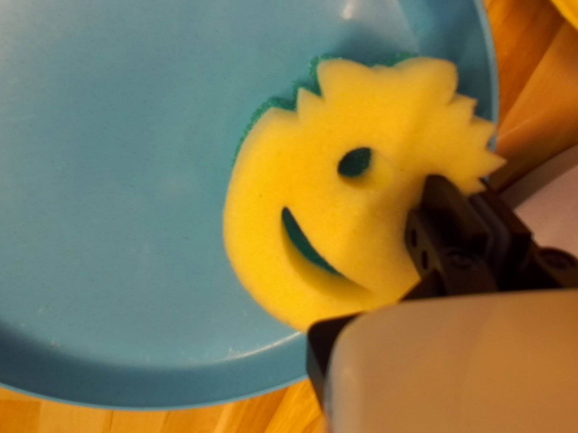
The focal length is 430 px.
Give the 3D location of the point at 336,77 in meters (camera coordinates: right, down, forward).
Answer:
(0.015, -0.043, 0.131)

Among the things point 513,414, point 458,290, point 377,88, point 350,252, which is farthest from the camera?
point 350,252

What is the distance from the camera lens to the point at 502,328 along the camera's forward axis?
74mm

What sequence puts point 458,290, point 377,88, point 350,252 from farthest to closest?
point 350,252 > point 377,88 > point 458,290

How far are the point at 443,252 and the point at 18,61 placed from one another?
5.84 inches

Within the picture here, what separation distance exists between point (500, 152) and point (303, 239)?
0.350 feet

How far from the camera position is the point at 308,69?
6.31 inches

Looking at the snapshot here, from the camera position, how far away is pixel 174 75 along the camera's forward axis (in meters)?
0.153

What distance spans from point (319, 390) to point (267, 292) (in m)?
0.067

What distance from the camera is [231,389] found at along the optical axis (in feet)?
0.754

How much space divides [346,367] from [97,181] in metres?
0.137

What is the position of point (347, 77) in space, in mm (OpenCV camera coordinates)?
(18, -43, 131)

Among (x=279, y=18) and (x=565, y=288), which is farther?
(x=279, y=18)

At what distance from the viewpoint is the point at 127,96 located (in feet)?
0.505

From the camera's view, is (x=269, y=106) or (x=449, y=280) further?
(x=269, y=106)

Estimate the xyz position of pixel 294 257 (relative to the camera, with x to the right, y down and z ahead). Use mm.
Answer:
(2, 15, 160)

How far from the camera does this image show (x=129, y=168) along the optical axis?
0.170 metres

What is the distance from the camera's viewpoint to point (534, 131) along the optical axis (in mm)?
198

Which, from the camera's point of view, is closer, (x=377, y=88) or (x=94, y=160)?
(x=377, y=88)

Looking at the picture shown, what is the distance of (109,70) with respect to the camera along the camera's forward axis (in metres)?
0.148

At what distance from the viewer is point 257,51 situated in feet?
0.502

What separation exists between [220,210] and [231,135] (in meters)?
0.036
